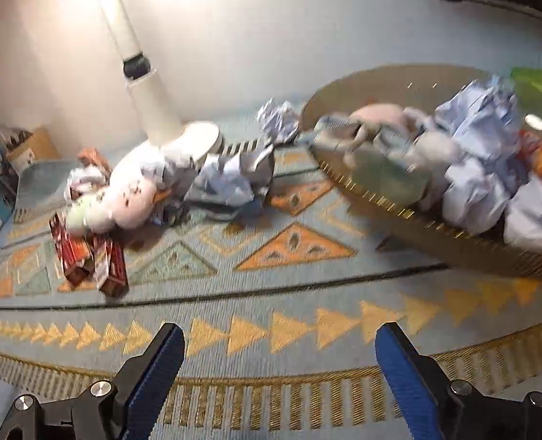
Work out how much farther the surface at (77,283) lies from the camera than the surface at (393,148) does.
(A) 82 millimeters
(B) 40 millimeters
(A)
Work out how much farther the surface at (84,274) lies from the camera than the surface at (245,304) does.
(A) 56 millimeters
(B) 26 millimeters
(A)
Work out how much farther the surface at (150,200) lies from the camera than the surface at (390,251) does.
(A) 40 millimeters
(B) 57 millimeters
(B)
What's the camera depth reading for the surface at (297,7)?
(A) 324 millimeters
(B) 221 millimeters
(A)
